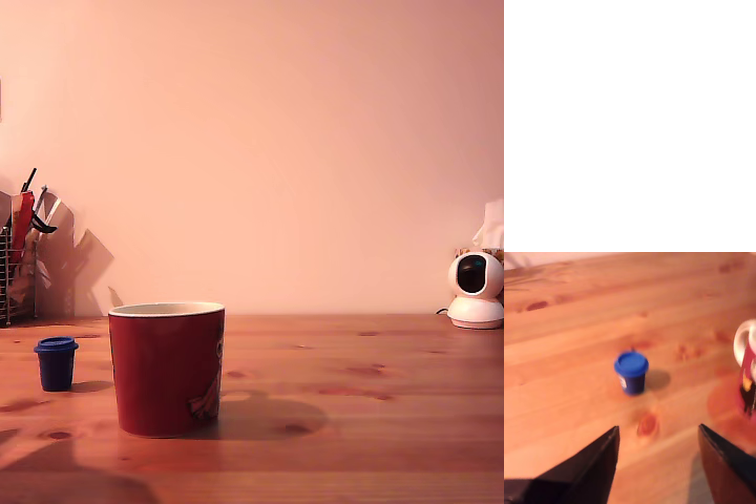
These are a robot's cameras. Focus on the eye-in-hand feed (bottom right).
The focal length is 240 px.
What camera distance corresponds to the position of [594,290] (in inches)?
18.82

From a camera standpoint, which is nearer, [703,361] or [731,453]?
[731,453]

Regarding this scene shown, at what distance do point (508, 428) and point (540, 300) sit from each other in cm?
28.9

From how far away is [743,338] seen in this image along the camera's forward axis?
25.3cm

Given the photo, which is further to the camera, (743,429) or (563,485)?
(743,429)

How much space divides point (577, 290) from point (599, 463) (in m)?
0.447

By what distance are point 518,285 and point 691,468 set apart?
19.53 inches

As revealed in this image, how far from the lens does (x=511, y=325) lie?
1.293ft

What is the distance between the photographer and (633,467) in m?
0.207

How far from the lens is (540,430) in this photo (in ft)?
0.799

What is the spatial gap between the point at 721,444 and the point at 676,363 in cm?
21.1

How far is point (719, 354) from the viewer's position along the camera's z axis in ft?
1.025

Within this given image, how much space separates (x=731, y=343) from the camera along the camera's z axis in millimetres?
328

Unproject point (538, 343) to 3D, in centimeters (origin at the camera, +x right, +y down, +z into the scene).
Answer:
(-13.1, -4.9, 35.4)

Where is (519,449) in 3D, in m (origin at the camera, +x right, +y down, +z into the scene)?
(-0.102, 0.067, 0.230)

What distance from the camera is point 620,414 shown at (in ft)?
0.821

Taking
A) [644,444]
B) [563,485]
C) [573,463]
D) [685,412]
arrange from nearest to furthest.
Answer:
[563,485] < [573,463] < [644,444] < [685,412]

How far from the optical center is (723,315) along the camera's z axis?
385 millimetres

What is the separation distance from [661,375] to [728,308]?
210 mm

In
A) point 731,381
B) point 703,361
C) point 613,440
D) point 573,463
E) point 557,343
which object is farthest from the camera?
point 557,343

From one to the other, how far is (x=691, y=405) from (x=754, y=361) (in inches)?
3.27

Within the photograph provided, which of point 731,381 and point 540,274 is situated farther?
point 540,274

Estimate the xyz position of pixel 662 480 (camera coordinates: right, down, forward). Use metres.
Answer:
(0.027, 0.086, 0.196)
